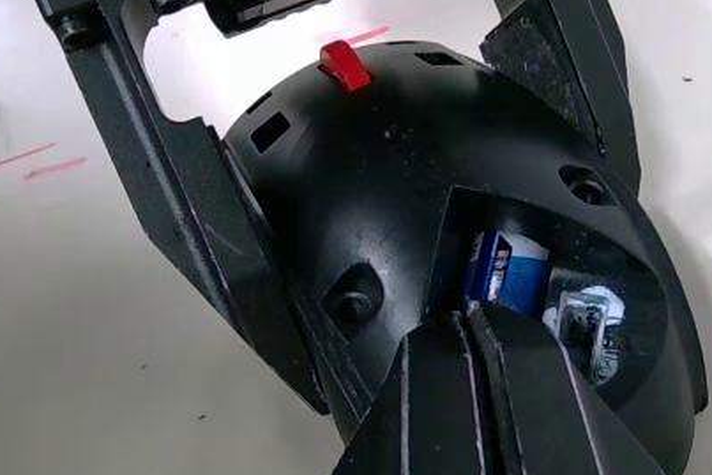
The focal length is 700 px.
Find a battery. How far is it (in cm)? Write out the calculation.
Location: (507, 274)
Endpoints: (469, 264), (546, 279)
Apparent size = √((546 - 469)² + (279 - 264)²) = 78 px
Actual size ≈ 1.2 cm
Depth = focal length · actual size / apparent size = 700 · 1.2 / 78 = 10.8 cm
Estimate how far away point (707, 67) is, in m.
0.148
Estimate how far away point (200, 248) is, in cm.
9.9
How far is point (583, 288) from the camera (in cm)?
10.1
